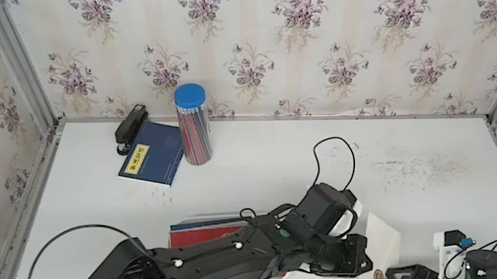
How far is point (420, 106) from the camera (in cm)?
126.3
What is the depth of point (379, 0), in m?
1.036
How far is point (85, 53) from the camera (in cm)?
111.7
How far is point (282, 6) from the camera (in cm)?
104.7
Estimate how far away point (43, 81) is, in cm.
117.1
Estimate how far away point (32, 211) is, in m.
1.074
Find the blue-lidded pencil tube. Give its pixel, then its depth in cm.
(191, 101), 99.7 cm
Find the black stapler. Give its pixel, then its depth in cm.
(127, 129), 114.6 cm
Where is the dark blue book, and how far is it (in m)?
(157, 150), 1.154 m
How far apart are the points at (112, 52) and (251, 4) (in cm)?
35.2
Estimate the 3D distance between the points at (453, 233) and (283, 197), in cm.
35.7
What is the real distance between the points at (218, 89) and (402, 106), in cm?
49.3
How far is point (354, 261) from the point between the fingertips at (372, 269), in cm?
11.0
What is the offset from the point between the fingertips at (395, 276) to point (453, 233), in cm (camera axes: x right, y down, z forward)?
8.1, -9.1, -6.9
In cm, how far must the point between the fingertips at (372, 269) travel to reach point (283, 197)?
29.7
